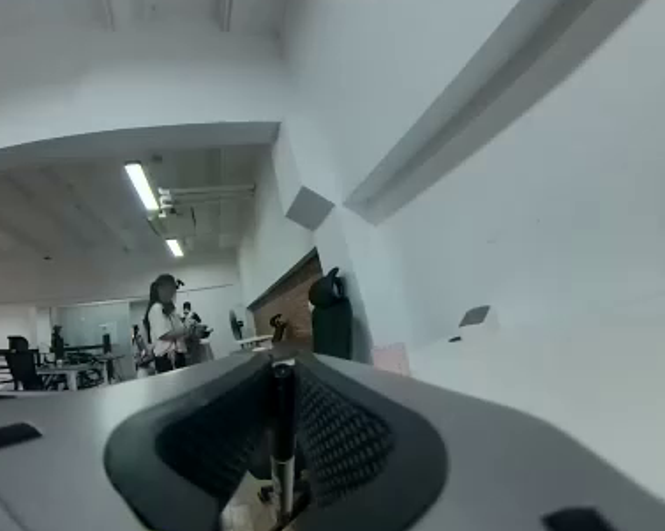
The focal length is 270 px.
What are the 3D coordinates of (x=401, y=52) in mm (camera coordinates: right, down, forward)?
(269, -734, 757)

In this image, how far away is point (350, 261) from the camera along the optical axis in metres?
1.33

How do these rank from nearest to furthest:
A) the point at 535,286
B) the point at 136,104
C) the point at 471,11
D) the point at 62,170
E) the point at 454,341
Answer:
the point at 471,11, the point at 535,286, the point at 454,341, the point at 136,104, the point at 62,170

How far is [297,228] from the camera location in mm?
2129

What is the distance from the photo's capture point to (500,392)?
1.711 ft

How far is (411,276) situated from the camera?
1.24 metres

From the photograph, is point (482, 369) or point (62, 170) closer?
point (482, 369)

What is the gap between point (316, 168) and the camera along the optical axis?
1.37 metres

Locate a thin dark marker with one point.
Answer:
(281, 457)

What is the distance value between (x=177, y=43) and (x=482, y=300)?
2381mm

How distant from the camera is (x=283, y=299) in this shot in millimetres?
3339

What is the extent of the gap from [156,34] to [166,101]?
771mm

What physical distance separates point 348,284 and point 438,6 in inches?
47.81

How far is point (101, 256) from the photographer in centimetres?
432.2

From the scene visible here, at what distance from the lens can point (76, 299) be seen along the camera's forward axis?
3978mm

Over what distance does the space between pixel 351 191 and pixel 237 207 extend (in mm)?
3448

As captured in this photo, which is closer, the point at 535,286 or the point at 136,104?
the point at 535,286

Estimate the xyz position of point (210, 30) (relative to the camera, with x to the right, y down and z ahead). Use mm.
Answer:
(-885, -1783, 1419)
